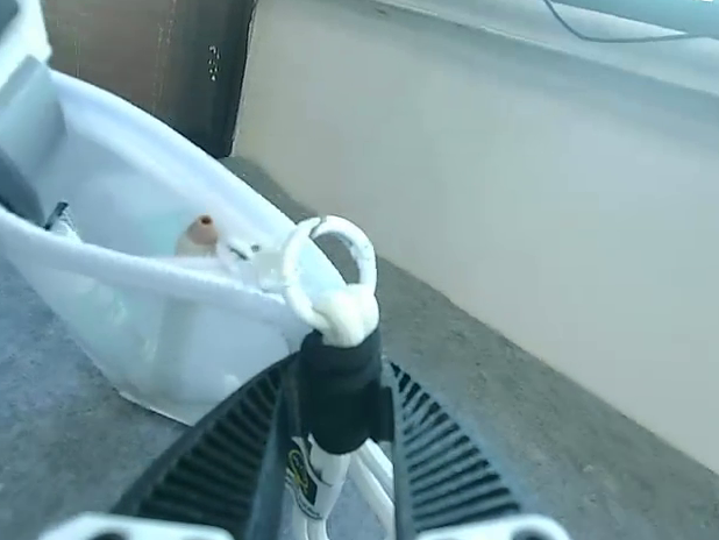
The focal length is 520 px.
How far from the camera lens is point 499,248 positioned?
47.7 cm

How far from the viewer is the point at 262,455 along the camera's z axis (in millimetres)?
95

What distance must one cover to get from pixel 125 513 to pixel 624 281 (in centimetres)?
41.0

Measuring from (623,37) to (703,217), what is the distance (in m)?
0.135

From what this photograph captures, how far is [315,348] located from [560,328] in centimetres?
38.2

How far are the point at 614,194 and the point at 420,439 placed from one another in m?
0.365

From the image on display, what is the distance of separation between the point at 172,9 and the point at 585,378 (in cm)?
59.4

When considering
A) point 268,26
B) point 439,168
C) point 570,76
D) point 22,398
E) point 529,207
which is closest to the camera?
point 22,398

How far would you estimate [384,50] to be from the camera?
53.0 cm

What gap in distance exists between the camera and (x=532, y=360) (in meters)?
0.457

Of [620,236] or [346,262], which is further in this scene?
[346,262]

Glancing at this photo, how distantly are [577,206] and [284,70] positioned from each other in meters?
0.397

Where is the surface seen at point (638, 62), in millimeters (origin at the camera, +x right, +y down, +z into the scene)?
(186, -139, 348)

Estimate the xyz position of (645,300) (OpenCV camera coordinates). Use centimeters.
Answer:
(21.8, 2.4, 39.9)

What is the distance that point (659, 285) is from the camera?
39.0cm

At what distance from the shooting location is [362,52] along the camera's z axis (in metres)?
0.550

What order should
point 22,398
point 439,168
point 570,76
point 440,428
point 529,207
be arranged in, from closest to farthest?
point 440,428 → point 22,398 → point 570,76 → point 529,207 → point 439,168

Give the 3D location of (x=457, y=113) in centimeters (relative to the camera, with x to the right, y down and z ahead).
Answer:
(9.1, -14.5, 48.3)

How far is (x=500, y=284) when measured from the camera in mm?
482

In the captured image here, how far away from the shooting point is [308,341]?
11.7cm

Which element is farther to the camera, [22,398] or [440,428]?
[22,398]

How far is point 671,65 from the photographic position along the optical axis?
334mm

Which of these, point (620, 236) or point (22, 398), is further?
point (620, 236)
